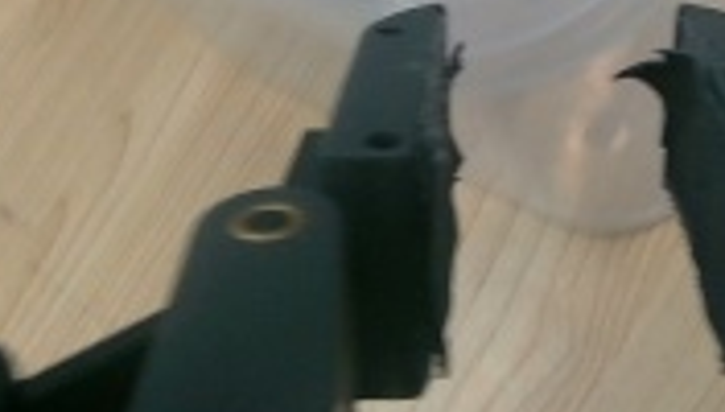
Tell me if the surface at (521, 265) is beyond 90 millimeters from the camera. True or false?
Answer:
True
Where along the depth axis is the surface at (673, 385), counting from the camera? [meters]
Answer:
0.197 meters
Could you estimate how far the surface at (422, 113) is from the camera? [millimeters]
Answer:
87 millimeters
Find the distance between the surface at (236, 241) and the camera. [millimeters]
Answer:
76 millimeters
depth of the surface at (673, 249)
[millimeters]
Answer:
206 millimeters
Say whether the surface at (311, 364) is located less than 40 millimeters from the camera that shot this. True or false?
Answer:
False
